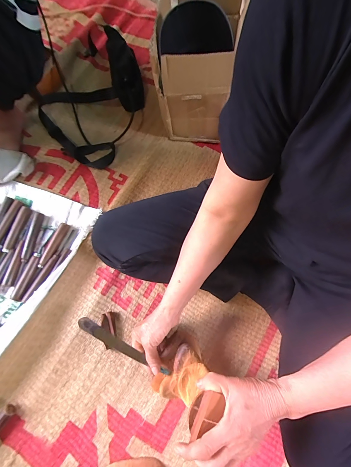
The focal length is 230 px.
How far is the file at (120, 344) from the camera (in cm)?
43.3
